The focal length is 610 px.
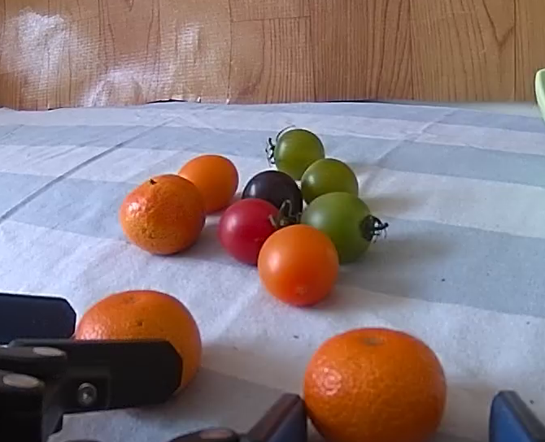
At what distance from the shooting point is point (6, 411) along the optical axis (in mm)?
102

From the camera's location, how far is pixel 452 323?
0.654 feet

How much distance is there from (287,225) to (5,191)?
0.835 feet

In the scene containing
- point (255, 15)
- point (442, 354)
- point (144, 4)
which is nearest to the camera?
point (442, 354)

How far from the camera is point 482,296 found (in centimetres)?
21.2

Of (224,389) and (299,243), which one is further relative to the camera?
(299,243)

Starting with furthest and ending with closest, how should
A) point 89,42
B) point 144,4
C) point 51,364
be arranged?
point 89,42 → point 144,4 → point 51,364

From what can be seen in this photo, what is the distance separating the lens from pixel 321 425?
13.5 cm

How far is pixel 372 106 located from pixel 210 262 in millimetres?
293

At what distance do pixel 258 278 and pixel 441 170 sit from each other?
0.141 meters

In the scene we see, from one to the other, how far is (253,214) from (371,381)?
0.419ft

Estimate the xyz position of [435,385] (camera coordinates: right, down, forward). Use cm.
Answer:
(3.7, 3.8, 13.4)

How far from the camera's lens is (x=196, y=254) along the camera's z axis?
27.4cm

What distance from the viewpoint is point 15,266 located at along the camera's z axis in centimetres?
29.3

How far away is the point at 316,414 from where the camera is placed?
0.136 metres

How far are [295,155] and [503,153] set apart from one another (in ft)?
0.425

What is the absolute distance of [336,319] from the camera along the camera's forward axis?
0.213 m

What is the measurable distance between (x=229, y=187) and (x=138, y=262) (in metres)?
0.063

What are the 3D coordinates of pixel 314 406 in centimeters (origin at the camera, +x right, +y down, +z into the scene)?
(0.9, 4.3, 13.6)

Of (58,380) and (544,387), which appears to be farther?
(544,387)

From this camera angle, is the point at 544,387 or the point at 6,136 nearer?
the point at 544,387

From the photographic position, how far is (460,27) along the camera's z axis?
46.7cm

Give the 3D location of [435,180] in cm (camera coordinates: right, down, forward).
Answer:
(8.7, -2.2, 31.8)
